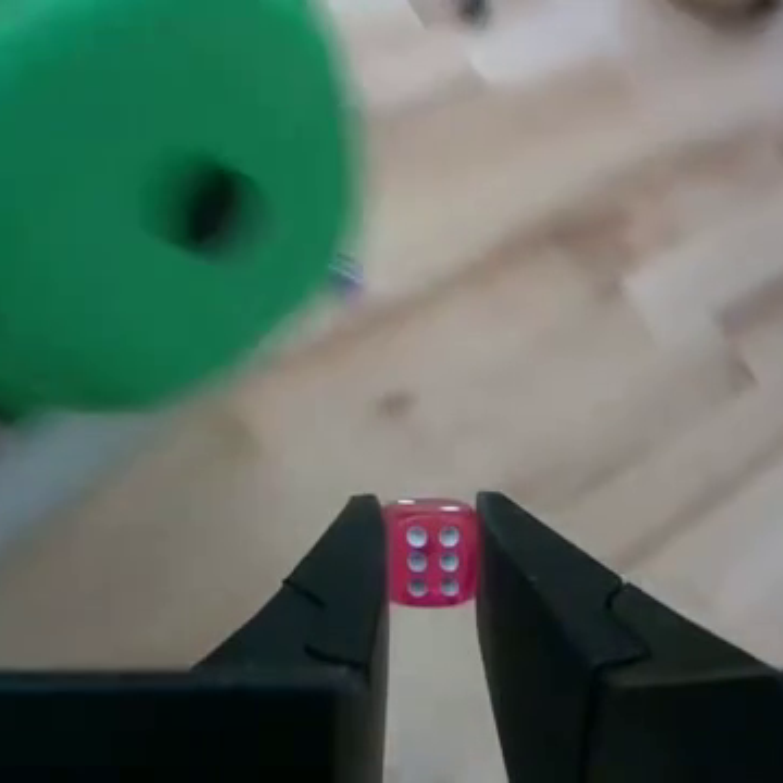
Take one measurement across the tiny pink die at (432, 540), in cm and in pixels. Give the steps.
True size ~ 1.7 cm
Edges: (430, 501), (436, 607)
Size in pixels = sqrt((436 - 430)**2 + (607 - 501)**2) = 106 px
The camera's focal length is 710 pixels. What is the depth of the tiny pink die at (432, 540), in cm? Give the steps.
Distance from the camera = focal length * true size / size in pixels = 710 * 1.7 / 106 = 11.4 cm
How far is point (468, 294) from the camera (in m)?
0.369
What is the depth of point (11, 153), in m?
0.097
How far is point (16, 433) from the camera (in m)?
0.292
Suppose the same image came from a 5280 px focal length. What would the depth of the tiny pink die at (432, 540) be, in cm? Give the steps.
Distance from the camera = focal length * true size / size in pixels = 5280 * 1.7 / 106 = 84.7 cm
